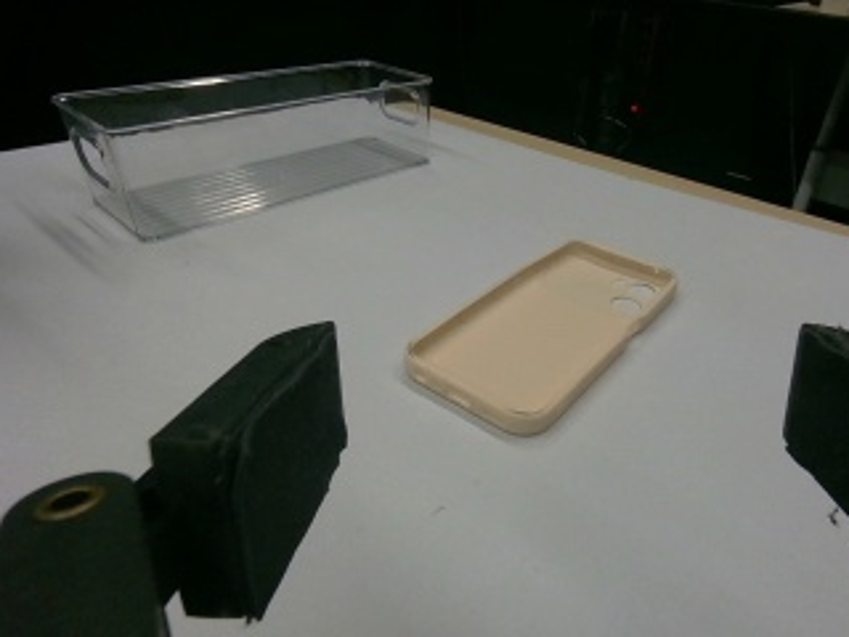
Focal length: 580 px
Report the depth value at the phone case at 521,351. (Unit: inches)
Somewhere near 11.7 inches.
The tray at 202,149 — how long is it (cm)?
around 25.7 centimetres
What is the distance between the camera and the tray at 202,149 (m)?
Maybe 0.376 metres.
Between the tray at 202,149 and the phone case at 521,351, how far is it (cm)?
About 25.6 centimetres, straight-line.
